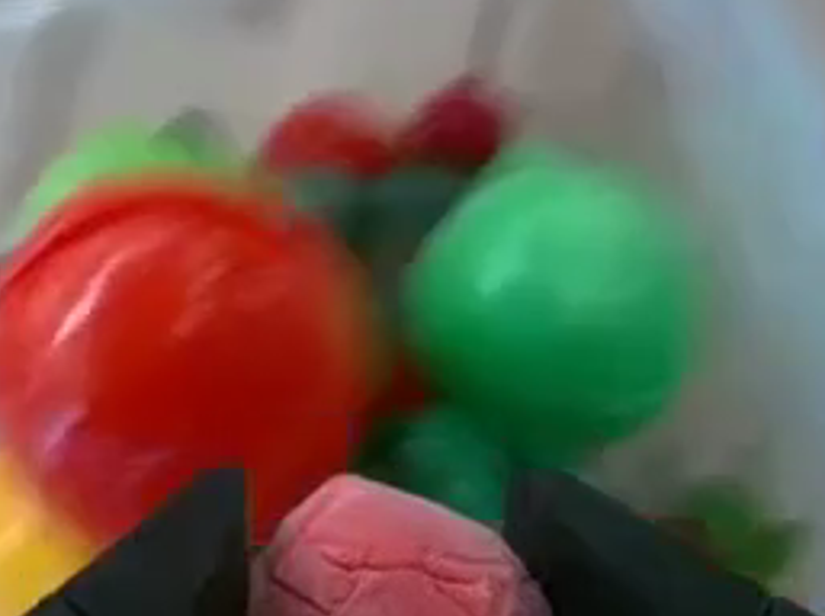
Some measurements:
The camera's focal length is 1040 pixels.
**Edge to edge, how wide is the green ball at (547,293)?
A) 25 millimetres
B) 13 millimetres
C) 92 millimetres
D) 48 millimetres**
D

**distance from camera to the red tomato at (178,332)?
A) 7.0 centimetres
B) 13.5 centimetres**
B

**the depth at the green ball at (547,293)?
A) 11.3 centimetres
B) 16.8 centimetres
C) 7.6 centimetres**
B

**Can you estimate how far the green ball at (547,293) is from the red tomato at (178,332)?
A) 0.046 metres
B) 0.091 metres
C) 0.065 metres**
C

